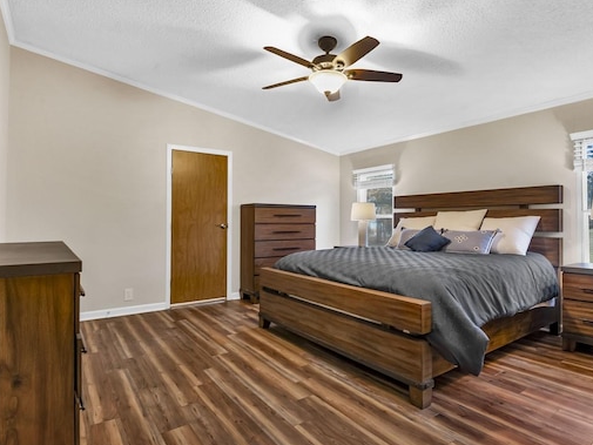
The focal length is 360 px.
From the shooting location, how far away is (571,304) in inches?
108

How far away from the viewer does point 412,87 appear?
3450 mm

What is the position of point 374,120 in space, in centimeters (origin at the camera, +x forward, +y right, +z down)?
(441, 96, -127)

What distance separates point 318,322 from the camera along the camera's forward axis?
2741 millimetres

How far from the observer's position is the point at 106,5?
8.86 feet

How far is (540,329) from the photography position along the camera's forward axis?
3234 mm

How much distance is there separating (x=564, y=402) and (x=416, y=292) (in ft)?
3.31

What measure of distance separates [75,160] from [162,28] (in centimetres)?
176

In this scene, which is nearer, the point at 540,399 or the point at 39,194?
the point at 540,399

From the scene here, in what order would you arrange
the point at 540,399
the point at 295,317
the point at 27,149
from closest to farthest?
the point at 540,399
the point at 295,317
the point at 27,149

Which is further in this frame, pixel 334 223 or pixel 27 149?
pixel 334 223

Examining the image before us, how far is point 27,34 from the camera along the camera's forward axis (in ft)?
10.8

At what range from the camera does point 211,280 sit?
4.68 metres

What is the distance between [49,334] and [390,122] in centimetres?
412

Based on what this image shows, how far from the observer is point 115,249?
4027 millimetres

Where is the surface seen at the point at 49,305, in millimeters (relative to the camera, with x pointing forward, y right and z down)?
(1140, -752, 254)

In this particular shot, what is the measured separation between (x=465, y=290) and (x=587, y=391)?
932 mm

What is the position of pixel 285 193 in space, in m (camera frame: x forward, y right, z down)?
(5.32, -0.15, -0.44)

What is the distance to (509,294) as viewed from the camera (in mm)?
2480

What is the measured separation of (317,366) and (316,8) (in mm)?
2473

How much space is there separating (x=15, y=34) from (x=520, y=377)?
493cm

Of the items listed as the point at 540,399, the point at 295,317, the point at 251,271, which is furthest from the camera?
the point at 251,271

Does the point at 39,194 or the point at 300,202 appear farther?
the point at 300,202
